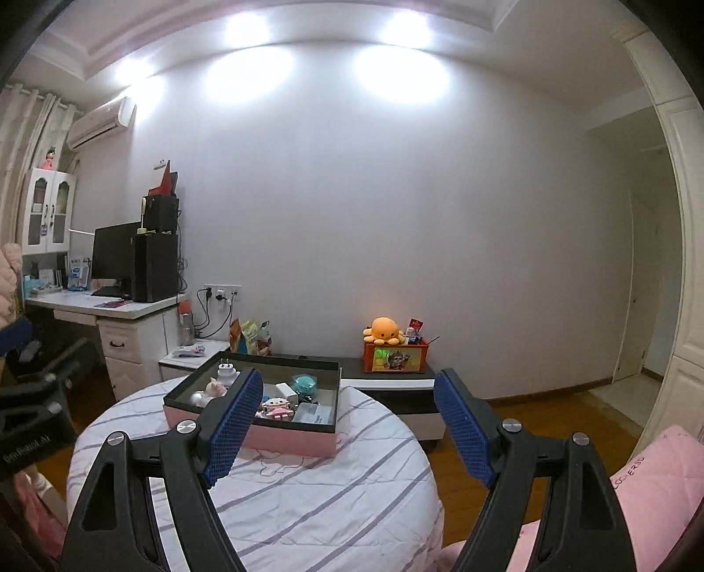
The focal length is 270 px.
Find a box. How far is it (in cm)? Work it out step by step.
Position in the image: (385, 358)
Opposite edges: (363, 359), (426, 355)
Span in the image = √((426 − 363)² + (359 − 355)²) = 63 px
Physical span ≈ 33.3 cm
Distance from the camera = focal length × physical span / span in the image = 270 × 33.3 / 63 = 142.7 cm
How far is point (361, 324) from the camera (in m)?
1.555
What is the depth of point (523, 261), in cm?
152.5
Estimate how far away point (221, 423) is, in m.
0.076
